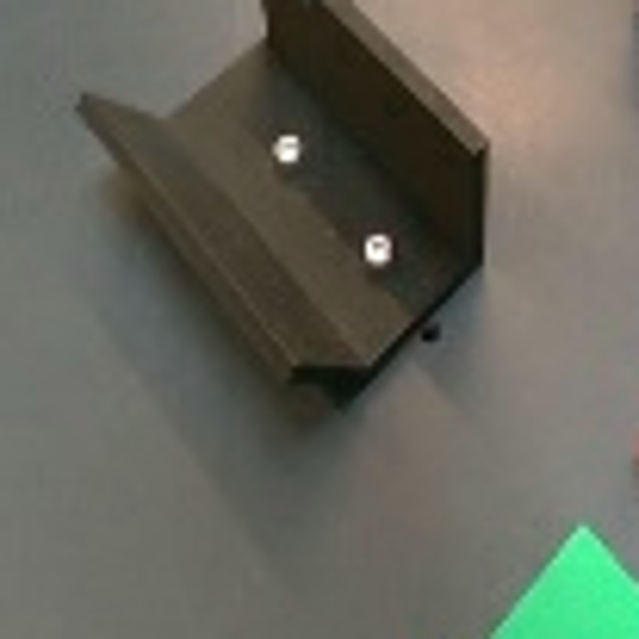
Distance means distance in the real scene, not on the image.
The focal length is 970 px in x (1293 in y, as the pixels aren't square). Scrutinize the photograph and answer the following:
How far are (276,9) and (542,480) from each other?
0.17 metres

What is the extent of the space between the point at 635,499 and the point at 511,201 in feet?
0.33

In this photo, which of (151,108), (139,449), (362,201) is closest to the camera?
(139,449)

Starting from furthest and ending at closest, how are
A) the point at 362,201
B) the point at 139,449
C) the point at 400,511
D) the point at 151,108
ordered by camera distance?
the point at 151,108 → the point at 362,201 → the point at 139,449 → the point at 400,511

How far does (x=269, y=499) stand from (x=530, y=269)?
0.11 m

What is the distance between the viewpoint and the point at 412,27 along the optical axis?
15.96 inches

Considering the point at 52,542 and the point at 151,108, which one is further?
the point at 151,108

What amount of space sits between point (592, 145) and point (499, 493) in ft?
0.39

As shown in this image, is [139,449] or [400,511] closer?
[400,511]

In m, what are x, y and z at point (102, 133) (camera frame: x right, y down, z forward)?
(-0.073, -0.048, 0.349)

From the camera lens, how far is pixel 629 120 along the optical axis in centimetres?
37.0

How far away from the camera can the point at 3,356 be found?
35.9 centimetres

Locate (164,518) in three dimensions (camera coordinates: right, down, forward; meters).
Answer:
(-0.049, 0.048, 0.323)

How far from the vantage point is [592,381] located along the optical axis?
323 mm

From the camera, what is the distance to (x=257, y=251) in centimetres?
34.7

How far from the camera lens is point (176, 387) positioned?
0.34 m

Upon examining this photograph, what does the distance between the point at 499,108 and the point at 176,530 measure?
0.17m

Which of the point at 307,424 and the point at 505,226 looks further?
the point at 505,226

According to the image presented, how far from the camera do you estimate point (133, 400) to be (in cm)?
34.4

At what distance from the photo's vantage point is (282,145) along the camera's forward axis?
36.8cm

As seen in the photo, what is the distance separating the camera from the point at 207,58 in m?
0.41

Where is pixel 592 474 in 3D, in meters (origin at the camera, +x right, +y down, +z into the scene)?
(0.090, 0.038, 0.309)

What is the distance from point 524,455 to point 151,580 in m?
0.12
